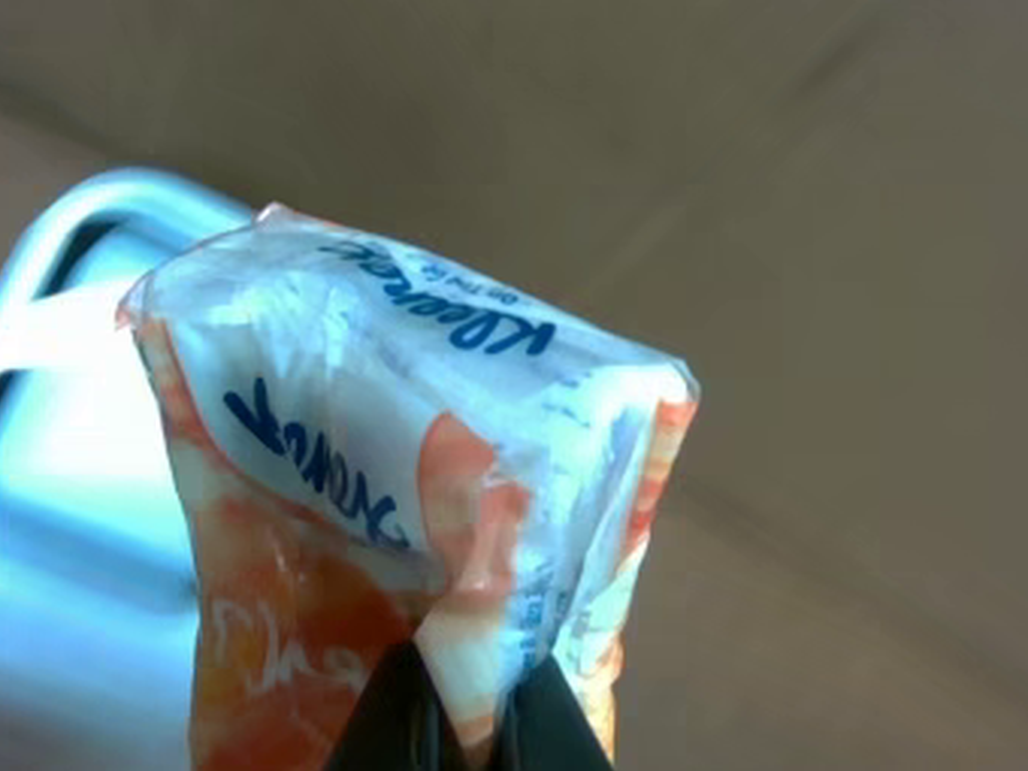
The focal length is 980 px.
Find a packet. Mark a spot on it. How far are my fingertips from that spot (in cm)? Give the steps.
Where the fingertips would meet: pixel (482, 697), depth ≈ 9.5 cm
Packet: pixel (421, 433), depth ≈ 8.7 cm
Forward = object depth − fingertip depth = 8.7 − 9.5 = -0.8 cm
Right of the fingertips ≈ -0.5 cm
Down from the fingertips ≈ -2.6 cm
Straight-line distance = √(forward² + right² + down²) = √((-0.8)² + (-0.5)² + (-2.6)²) = 2.8 cm
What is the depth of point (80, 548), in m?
0.23
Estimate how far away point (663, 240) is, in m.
0.30
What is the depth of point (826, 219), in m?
0.27
